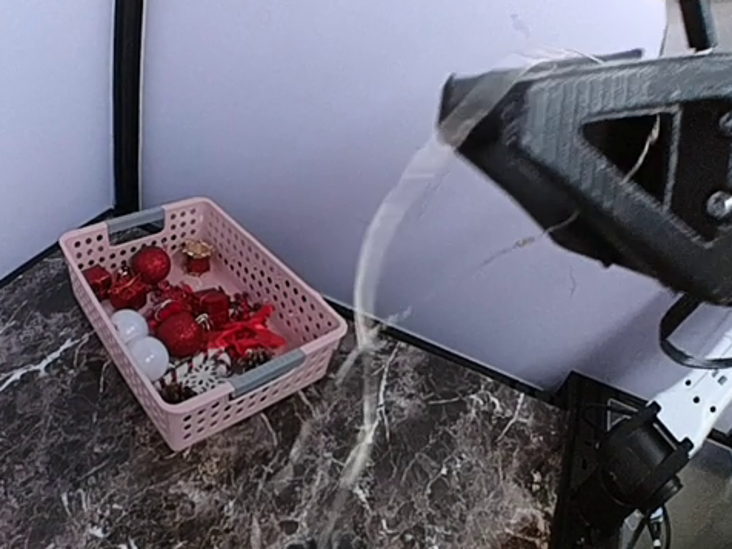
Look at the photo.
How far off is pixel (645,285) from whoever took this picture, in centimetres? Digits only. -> 58.7
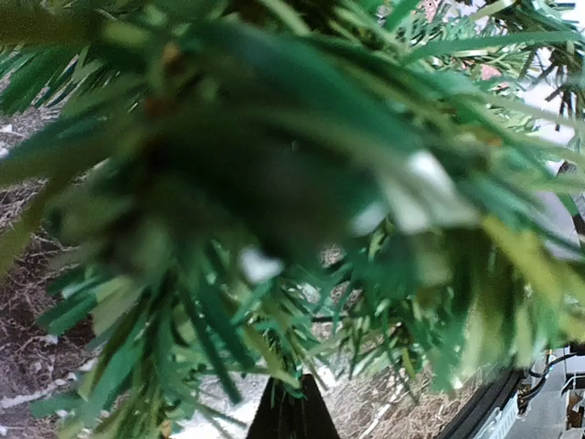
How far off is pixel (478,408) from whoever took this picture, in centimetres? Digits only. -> 28.3
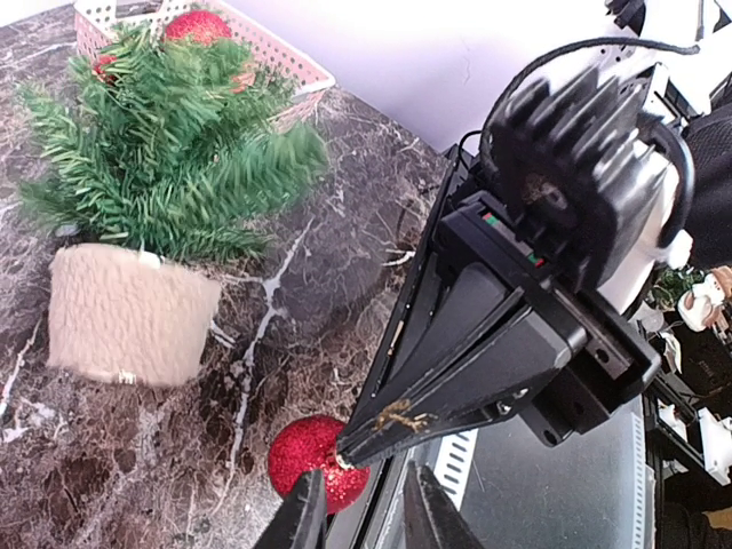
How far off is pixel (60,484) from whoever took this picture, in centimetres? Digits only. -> 17.5
